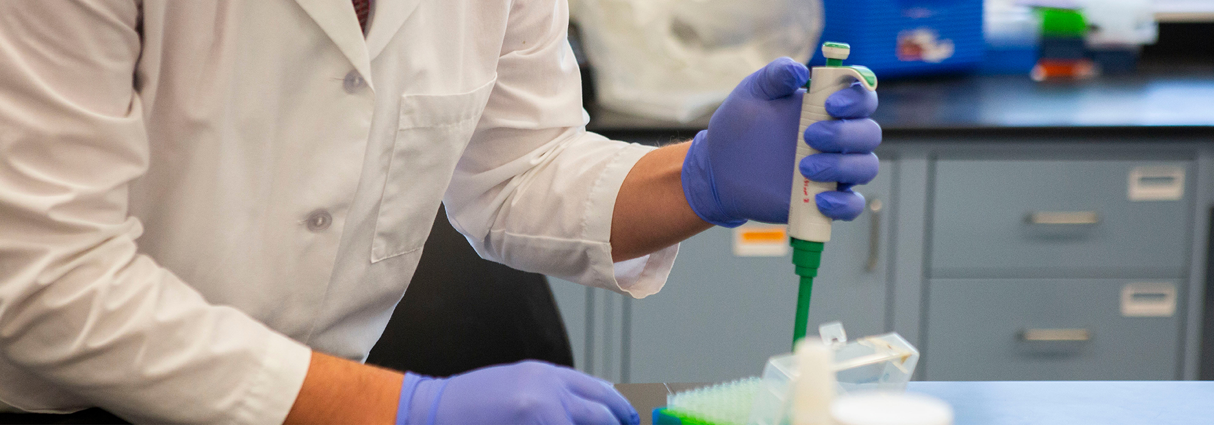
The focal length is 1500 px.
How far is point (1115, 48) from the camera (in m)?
2.461
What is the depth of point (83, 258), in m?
0.998
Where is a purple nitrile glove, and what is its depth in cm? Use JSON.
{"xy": [767, 149], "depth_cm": 122.2}
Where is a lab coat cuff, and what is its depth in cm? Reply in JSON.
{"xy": [600, 229], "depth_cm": 128.6}
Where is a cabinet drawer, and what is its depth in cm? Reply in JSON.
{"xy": [1056, 218], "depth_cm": 197.3}
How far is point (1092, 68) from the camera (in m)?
2.469
